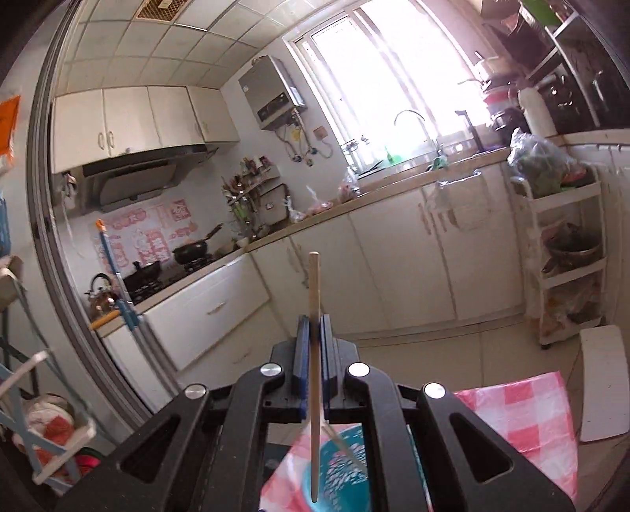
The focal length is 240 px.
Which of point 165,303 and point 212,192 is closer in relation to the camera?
point 165,303

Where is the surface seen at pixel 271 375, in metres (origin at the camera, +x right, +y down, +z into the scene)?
(-0.015, 0.039, 0.077)

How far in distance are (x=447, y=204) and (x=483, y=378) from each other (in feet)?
2.294

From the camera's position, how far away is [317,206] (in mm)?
1392

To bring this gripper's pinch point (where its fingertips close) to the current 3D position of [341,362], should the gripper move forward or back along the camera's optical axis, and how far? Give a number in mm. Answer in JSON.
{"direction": "back", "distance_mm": 42}

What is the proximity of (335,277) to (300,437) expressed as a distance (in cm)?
92.7

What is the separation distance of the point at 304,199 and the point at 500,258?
49.09 inches

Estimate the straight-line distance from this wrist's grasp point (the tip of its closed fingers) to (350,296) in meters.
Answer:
1.172

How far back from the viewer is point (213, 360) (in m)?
1.129

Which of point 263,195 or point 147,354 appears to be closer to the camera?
point 147,354

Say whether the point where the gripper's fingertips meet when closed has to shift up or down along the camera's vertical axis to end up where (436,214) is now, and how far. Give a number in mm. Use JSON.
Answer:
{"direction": "up", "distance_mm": 240}

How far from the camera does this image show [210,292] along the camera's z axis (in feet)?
3.934

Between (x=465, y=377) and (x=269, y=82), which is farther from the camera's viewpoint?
(x=269, y=82)

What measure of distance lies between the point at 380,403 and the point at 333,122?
1736mm

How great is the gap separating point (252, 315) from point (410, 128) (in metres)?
1.544

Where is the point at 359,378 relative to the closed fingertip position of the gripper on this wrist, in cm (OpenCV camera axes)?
(1.4, 0.3, -5.4)

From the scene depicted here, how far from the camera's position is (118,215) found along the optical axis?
1.271 m

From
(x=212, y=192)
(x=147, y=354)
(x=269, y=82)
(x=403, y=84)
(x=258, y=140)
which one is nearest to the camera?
(x=147, y=354)

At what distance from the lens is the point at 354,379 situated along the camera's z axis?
7.6 centimetres

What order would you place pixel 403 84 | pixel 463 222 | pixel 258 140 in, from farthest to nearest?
pixel 258 140 → pixel 403 84 → pixel 463 222

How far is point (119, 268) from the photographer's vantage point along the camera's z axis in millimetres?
1227

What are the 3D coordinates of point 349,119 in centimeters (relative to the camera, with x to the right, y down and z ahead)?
(23.9, -98.7, 144.5)

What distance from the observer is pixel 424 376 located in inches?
35.41

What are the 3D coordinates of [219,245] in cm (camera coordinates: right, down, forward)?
(-81.8, -15.2, 197.0)

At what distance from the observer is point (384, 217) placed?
102.4 centimetres

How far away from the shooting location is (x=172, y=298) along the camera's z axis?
39.94 inches

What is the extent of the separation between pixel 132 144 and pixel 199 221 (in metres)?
0.911
